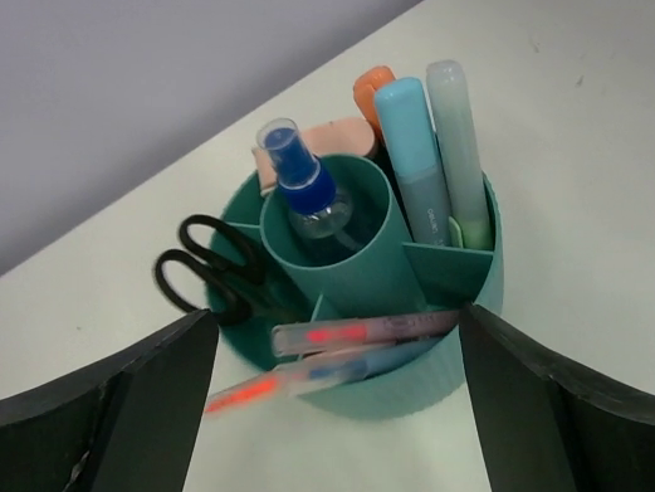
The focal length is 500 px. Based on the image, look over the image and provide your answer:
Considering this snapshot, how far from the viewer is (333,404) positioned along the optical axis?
0.227m

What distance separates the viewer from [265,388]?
0.193 metres

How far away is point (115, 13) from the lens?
37.9cm

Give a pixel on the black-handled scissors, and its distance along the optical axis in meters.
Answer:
[214,269], 0.240 meters

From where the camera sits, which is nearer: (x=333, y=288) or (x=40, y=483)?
(x=40, y=483)

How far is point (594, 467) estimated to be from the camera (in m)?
0.065

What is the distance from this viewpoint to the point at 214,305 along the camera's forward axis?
0.243 meters

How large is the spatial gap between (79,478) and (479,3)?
47.0cm

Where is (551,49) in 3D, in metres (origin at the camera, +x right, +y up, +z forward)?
(0.175, 0.154, 0.379)

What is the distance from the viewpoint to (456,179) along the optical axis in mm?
225

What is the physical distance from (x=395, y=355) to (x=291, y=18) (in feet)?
1.113

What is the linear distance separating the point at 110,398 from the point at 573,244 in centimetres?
28.0

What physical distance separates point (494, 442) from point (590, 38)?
0.369 meters

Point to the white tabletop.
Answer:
[604,175]

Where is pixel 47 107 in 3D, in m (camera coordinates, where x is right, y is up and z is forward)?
(-0.222, 0.110, 0.405)

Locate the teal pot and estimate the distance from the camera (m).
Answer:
[390, 391], 0.206 m

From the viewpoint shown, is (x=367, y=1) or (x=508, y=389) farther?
(x=367, y=1)

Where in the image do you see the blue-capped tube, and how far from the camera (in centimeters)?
(302, 188), 21.0 centimeters

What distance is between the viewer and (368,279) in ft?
0.699

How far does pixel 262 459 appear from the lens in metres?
0.292

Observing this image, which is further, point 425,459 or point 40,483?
point 425,459
